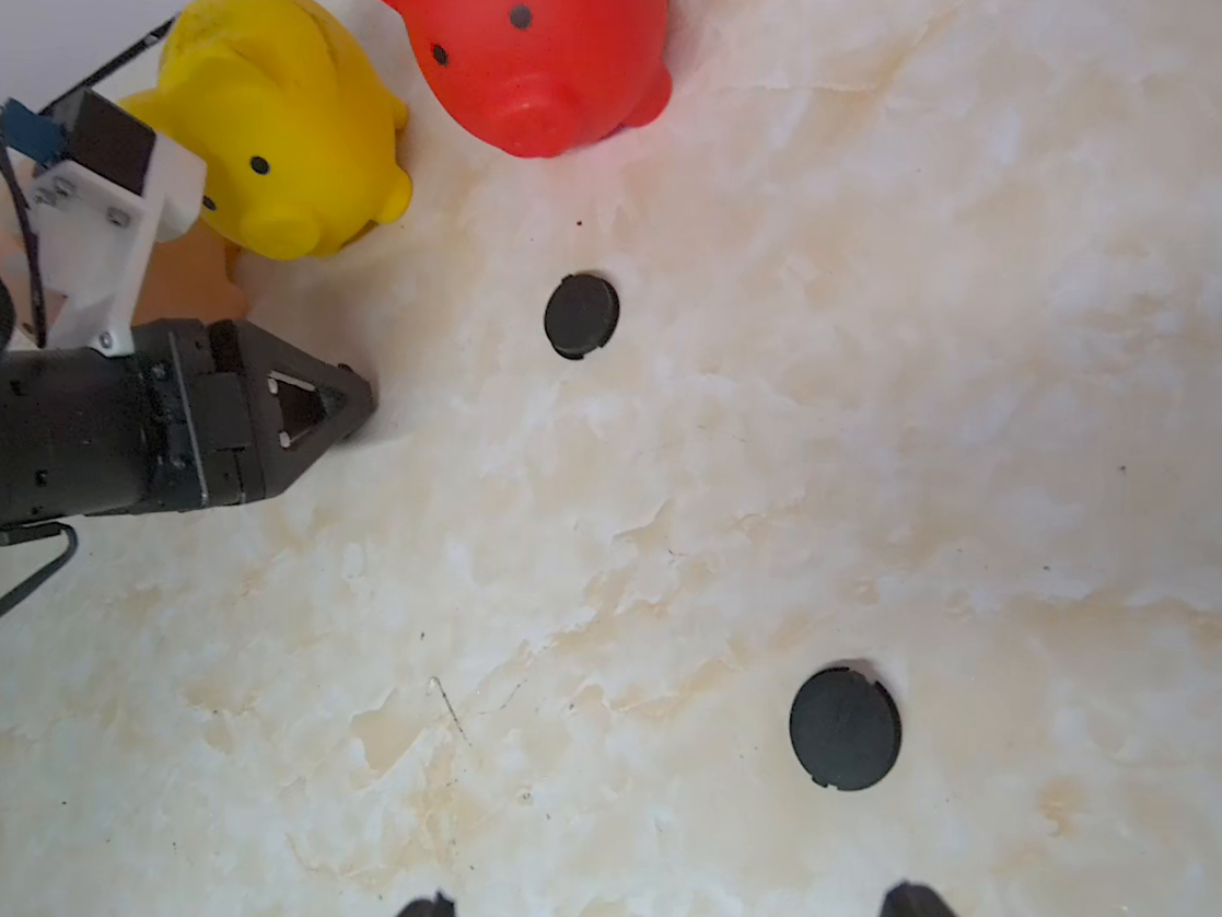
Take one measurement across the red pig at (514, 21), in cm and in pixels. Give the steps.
Real span ≈ 10.0 cm
Endpoints: (405, 21), (666, 21)
Apparent span = 666 - 405 = 261 px
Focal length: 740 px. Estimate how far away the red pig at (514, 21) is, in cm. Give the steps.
Depth = focal length × real span / apparent span = 740 × 10.0 / 261 = 28.4 cm
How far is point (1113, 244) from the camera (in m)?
0.238
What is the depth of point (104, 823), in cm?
40.0
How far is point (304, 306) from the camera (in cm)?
41.8
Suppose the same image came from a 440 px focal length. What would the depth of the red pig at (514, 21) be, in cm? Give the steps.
Depth = focal length × real span / apparent span = 440 × 10.0 / 261 = 16.9 cm
